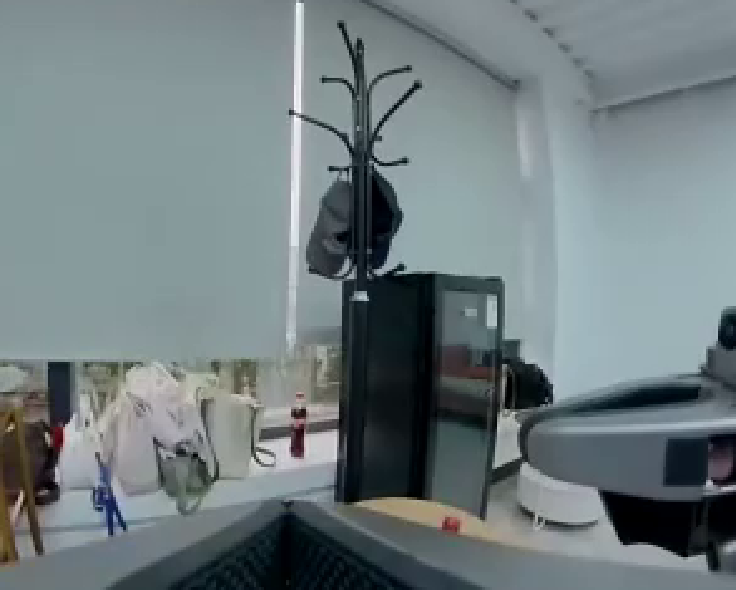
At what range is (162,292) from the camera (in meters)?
1.169

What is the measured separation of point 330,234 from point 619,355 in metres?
3.070

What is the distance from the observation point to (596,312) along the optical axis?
9.746 feet

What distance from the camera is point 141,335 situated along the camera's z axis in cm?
111.8

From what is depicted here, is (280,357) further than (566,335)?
No

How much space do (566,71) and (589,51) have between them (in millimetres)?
254

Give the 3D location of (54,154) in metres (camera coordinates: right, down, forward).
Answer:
(-0.995, -0.487, 0.940)

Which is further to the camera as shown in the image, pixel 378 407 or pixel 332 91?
pixel 332 91

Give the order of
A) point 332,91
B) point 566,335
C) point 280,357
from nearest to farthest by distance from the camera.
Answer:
point 280,357 → point 332,91 → point 566,335

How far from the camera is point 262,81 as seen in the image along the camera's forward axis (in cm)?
143.1

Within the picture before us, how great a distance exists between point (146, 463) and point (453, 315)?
101.5 centimetres

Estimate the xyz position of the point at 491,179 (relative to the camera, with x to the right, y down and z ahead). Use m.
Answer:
(0.797, -0.736, 2.410)

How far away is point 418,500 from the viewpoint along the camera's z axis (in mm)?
964

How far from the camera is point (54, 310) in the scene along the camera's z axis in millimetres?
939

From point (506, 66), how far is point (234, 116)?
2.125 meters

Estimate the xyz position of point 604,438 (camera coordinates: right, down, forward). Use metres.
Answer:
(0.094, 0.054, 0.136)

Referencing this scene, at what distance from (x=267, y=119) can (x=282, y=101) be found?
120 millimetres

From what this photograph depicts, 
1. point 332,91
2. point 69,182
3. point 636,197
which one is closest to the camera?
point 69,182

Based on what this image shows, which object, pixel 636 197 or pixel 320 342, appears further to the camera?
pixel 636 197

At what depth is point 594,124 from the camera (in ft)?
10.623

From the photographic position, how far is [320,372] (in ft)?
5.582

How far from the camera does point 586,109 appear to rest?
3144mm

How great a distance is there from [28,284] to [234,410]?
0.790 m
